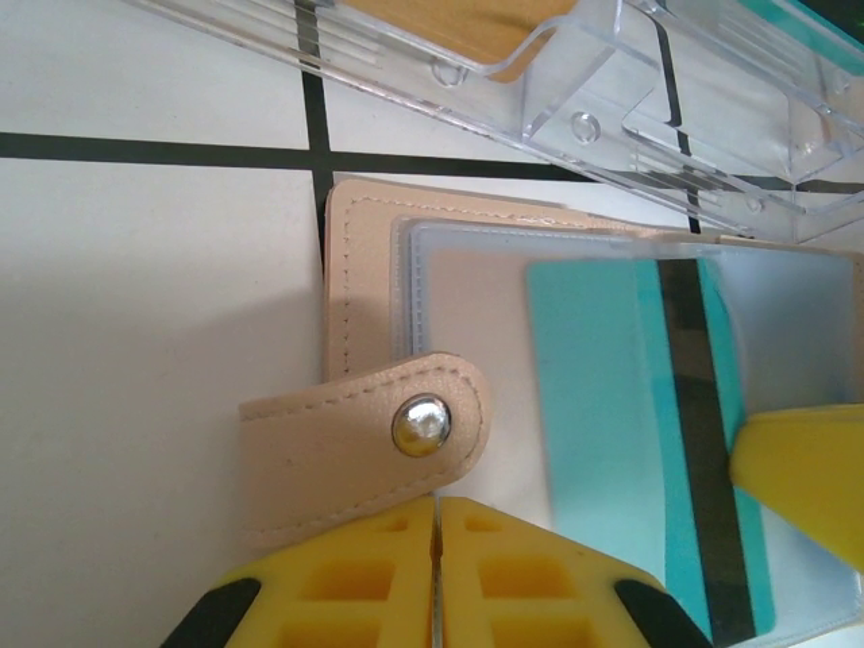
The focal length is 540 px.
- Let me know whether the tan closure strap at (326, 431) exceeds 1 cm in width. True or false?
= true
